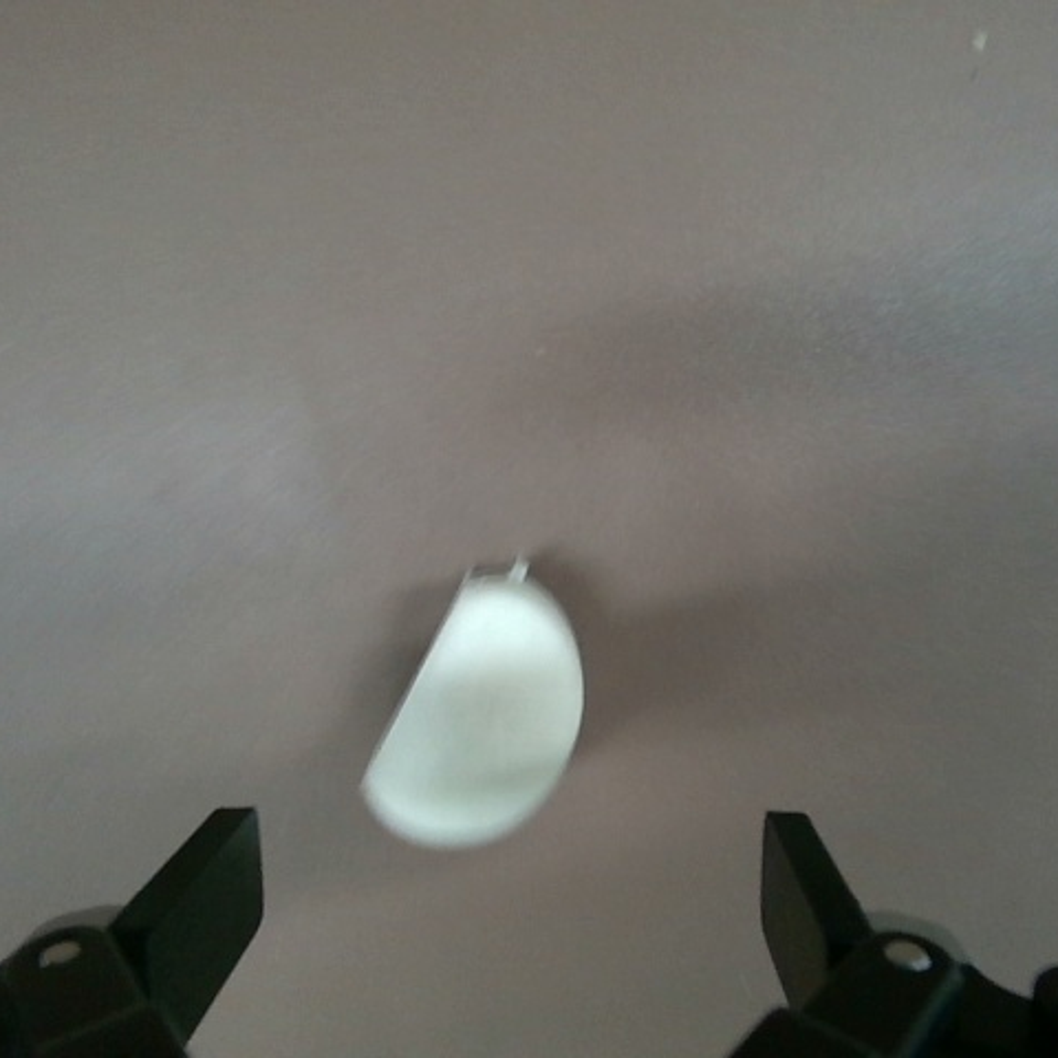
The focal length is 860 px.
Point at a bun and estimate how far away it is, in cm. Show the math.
Pixel: (477, 713)
Edges: (416, 674), (571, 754)
Size in the image = √((571 - 416)² + (754 - 674)²) = 174 px
Actual size ≈ 4.0 cm
Depth = focal length · actual size / size in the image = 860 · 4.0 / 174 = 19.8 cm
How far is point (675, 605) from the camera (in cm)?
22.7
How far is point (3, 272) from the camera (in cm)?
21.2
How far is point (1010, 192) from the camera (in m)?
0.217
